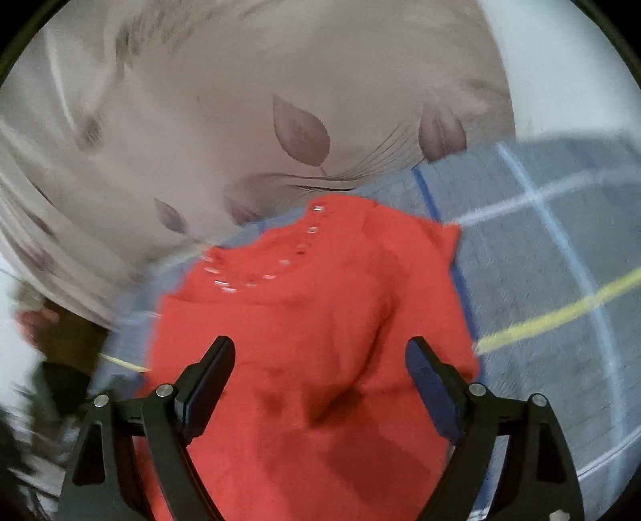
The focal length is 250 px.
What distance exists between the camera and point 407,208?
21.9 centimetres

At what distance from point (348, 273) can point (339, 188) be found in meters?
0.146

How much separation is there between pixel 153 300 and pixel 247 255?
0.312 meters

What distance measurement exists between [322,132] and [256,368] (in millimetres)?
232

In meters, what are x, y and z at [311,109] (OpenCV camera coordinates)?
(-0.008, -0.154, 0.201)

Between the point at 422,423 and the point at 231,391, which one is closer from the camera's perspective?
the point at 422,423

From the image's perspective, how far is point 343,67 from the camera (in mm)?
165

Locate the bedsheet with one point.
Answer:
(561,280)

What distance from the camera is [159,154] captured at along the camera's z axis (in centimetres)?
25.7

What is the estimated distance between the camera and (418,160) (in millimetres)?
246

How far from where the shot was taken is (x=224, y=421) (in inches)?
7.06

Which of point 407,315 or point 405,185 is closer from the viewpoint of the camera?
point 407,315

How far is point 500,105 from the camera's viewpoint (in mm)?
161

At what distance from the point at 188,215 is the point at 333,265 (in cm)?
29.4

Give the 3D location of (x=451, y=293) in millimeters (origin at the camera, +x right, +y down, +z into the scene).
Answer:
(81, 14, 137)

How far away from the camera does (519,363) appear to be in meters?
0.102

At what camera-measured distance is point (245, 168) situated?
0.896 ft

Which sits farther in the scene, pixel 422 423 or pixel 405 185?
pixel 405 185
